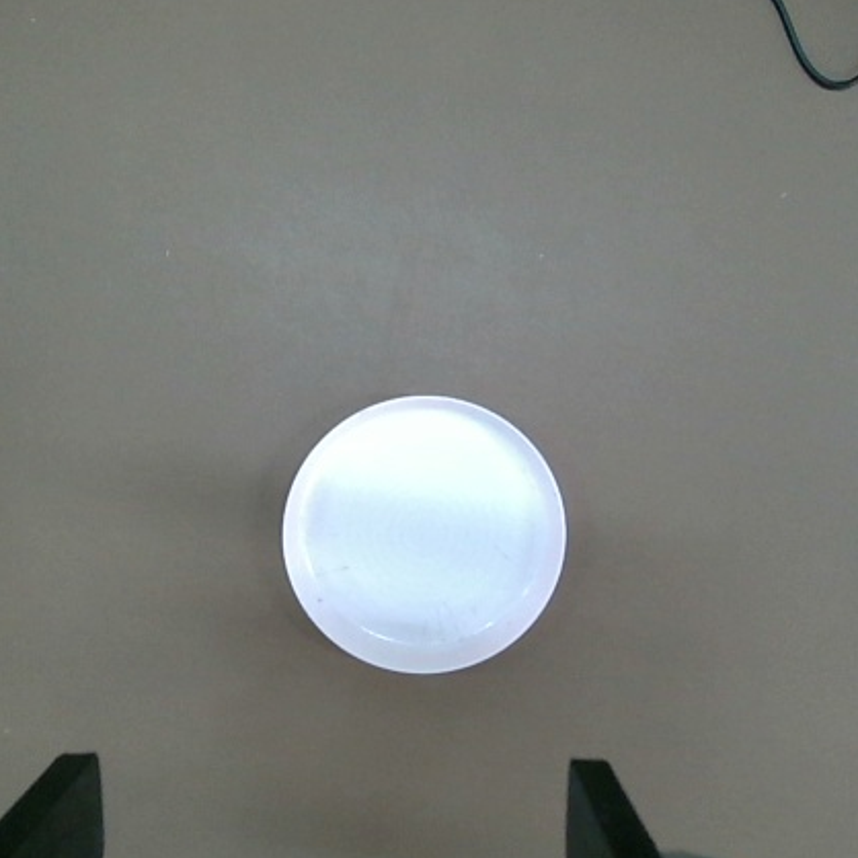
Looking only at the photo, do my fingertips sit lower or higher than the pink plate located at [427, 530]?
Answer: Lower.
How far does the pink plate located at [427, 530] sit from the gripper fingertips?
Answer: 14.4 in.
